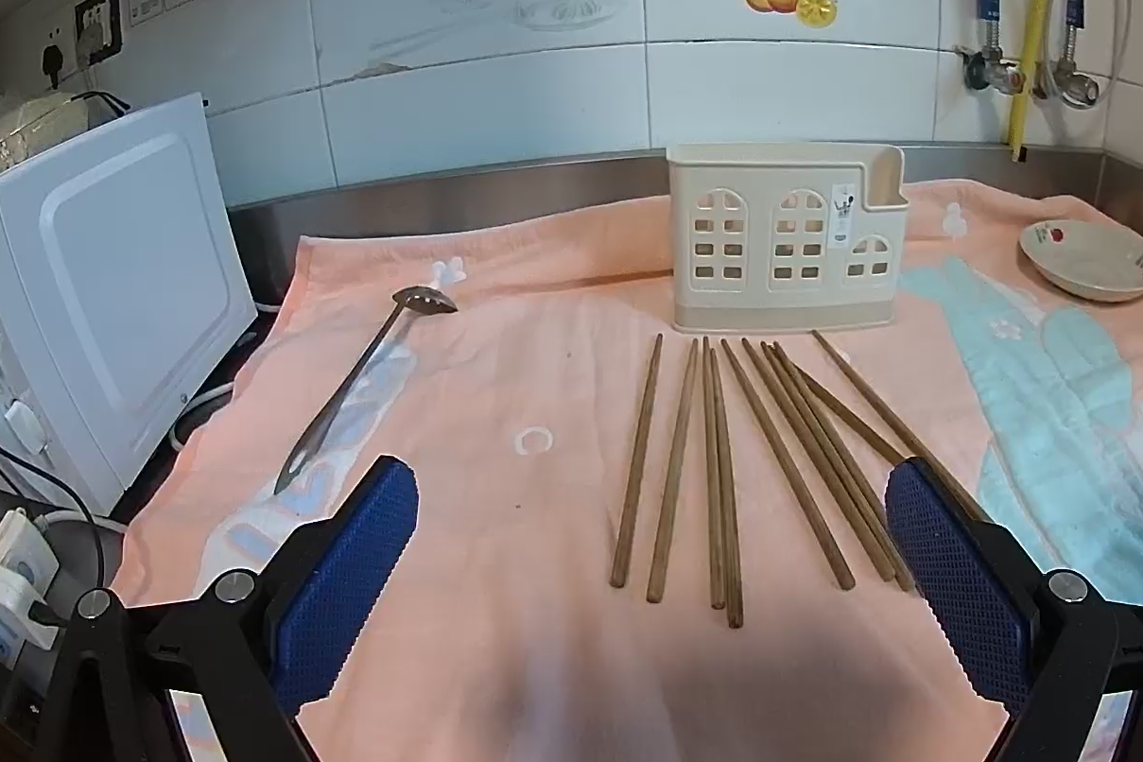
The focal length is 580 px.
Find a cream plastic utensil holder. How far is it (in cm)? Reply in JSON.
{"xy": [785, 235], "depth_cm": 42.9}
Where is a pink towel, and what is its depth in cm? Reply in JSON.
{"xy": [538, 738], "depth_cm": 18.4}
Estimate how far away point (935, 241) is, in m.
0.60
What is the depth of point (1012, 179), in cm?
60.3
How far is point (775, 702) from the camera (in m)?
0.20
